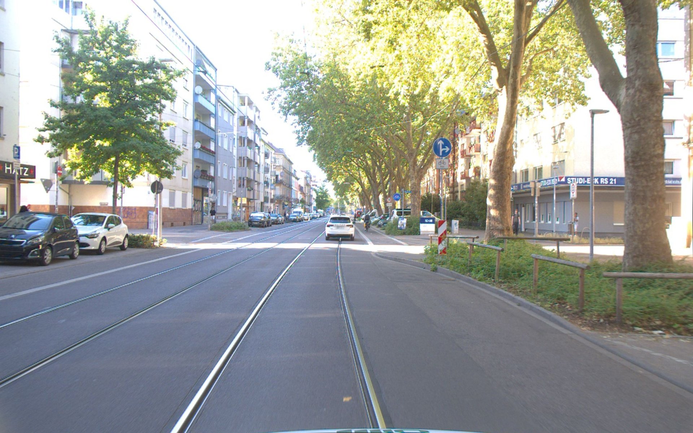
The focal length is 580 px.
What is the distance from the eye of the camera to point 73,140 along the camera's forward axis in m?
25.5

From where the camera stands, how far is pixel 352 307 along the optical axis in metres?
9.87

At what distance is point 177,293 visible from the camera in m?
11.3

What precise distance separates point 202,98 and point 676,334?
2269 inches

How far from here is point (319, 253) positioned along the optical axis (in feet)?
74.1

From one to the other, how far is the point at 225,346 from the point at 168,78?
2314 cm

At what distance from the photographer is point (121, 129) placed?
2631 centimetres

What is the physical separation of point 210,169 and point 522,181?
35135mm

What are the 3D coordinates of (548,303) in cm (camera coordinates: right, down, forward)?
(345, 152, 1028)

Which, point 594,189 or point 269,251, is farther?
point 269,251

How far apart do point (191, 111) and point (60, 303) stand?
165 ft

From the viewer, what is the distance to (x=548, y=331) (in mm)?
8237

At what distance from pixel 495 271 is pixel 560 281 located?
10.3ft

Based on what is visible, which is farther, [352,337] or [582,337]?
[582,337]

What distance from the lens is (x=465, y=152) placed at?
77.6 metres

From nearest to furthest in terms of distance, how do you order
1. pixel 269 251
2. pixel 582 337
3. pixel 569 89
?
pixel 582 337 → pixel 269 251 → pixel 569 89

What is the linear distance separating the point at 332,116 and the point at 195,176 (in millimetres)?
18638

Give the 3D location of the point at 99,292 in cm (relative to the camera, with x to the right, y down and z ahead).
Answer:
(-483, 145, 1113)

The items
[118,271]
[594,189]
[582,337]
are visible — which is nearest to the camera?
[582,337]

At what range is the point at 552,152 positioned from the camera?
47.2 meters

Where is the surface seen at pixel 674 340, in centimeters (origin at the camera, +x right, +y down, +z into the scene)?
(419, 158, 757)

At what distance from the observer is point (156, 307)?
9423mm

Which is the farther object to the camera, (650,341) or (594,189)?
(594,189)
